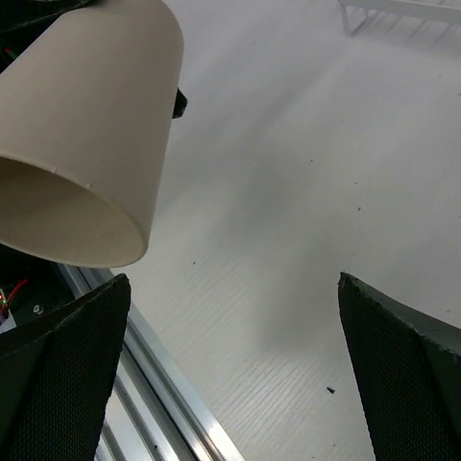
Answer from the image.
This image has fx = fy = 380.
The along-axis distance from the fingertips to the beige cup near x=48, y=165 works out to 0.009 m.
Measured against the claw, the beige cup lies left.
